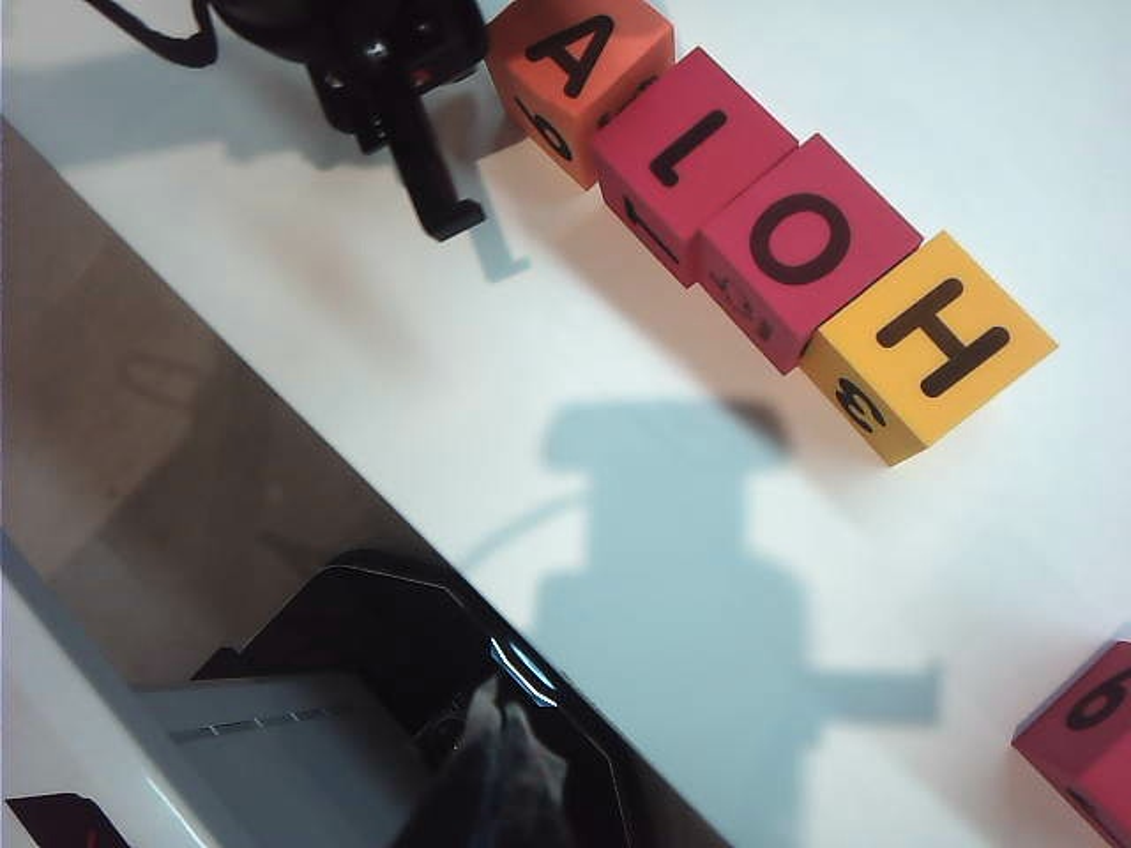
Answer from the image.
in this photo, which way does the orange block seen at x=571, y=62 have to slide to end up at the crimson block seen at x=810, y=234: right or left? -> Right.
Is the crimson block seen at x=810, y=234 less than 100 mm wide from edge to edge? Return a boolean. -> True
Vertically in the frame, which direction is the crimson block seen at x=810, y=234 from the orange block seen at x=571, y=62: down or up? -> Down.
